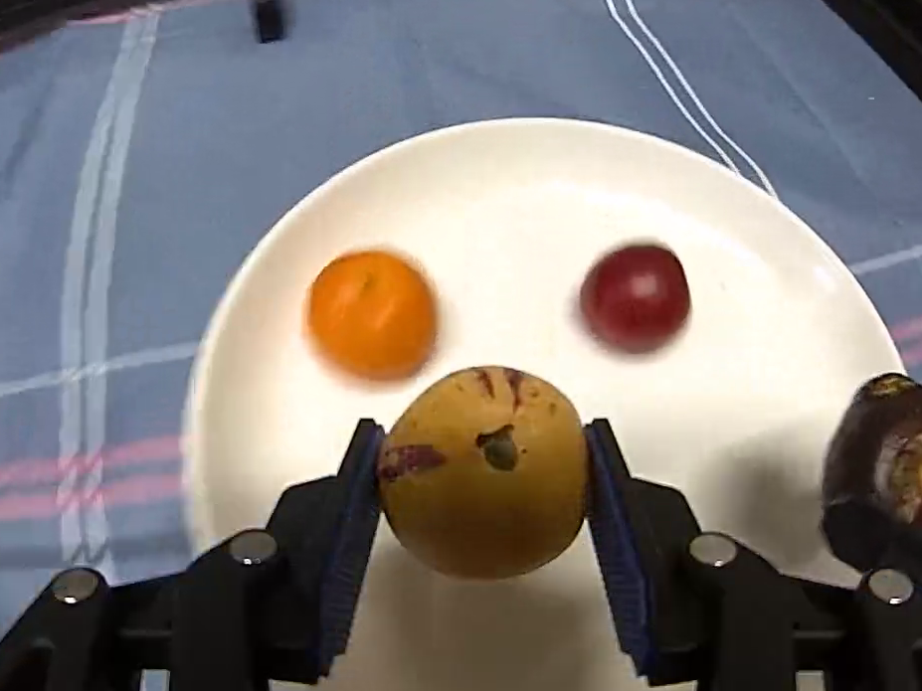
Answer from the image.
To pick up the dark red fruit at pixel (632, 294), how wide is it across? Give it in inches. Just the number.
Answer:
1.5
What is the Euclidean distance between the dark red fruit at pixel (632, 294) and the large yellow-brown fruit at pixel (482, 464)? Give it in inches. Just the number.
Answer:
4.6
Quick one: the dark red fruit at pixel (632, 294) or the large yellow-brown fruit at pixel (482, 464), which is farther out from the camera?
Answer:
dark red fruit
